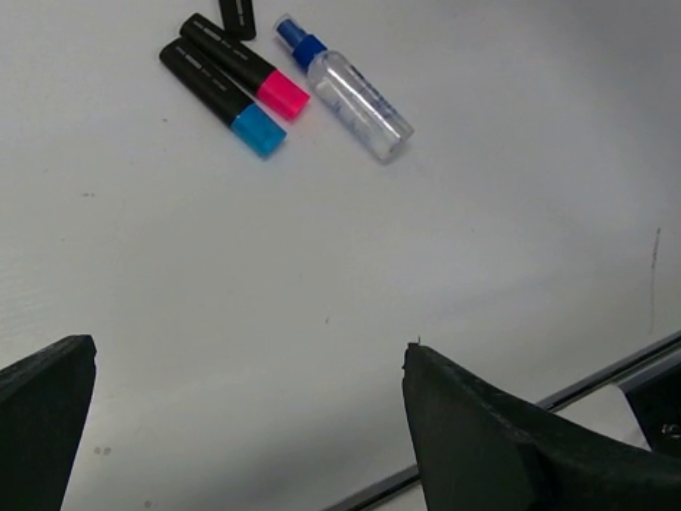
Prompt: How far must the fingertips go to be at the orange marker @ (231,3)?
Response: Close to 0.357 m.

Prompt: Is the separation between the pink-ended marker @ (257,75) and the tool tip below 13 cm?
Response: no

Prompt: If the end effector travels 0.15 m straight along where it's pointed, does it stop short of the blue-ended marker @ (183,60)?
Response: yes

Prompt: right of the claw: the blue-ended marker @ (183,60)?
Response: no

